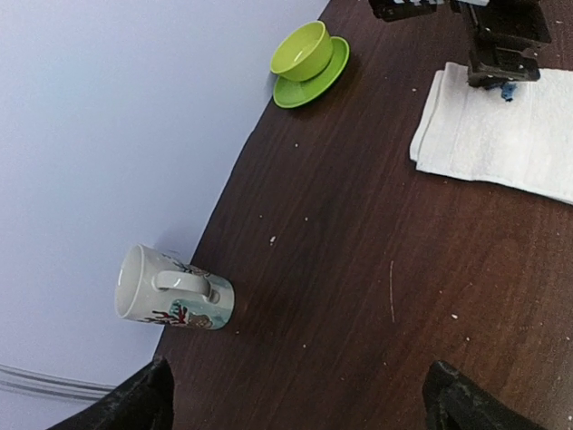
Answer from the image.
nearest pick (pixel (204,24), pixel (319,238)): Pixel (319,238).
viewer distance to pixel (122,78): 14.9 inches.
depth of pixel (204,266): 18.6 inches.
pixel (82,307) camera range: 16.1 inches.
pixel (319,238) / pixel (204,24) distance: 15.4 inches.
